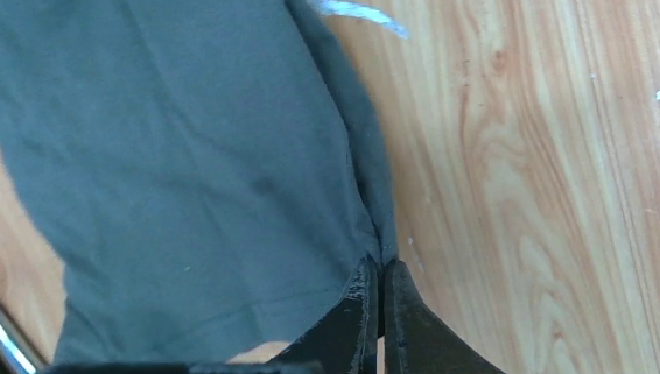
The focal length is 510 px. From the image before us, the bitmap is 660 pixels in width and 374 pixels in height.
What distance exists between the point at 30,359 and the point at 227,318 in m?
0.157

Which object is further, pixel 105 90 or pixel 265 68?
pixel 105 90

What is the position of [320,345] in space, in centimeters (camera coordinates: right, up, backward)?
(-0.2, -2.7, -8.4)

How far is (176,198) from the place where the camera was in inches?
7.76

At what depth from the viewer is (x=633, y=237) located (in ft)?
0.434

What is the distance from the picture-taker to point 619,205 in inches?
5.19

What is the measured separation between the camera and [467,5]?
0.443 ft

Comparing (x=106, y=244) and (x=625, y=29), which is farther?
(x=106, y=244)

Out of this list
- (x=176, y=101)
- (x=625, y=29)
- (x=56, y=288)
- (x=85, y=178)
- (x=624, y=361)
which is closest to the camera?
(x=625, y=29)

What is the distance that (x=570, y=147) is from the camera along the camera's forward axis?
133mm

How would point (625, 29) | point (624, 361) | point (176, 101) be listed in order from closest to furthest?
point (625, 29) → point (624, 361) → point (176, 101)

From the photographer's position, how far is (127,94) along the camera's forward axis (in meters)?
0.192

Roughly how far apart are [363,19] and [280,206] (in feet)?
0.228

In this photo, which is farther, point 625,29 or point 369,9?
point 369,9

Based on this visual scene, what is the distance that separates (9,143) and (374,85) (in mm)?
160

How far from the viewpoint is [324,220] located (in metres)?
0.174

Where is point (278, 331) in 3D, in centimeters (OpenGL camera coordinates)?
(-2.0, -5.6, -19.8)

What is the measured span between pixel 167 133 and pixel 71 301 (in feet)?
0.336

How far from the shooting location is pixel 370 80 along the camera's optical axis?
15.5cm

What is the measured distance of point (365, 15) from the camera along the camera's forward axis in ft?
0.490

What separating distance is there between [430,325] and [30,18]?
184 millimetres

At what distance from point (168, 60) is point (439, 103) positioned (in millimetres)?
93

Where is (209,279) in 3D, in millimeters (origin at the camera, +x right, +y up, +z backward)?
(-46, -36, -201)
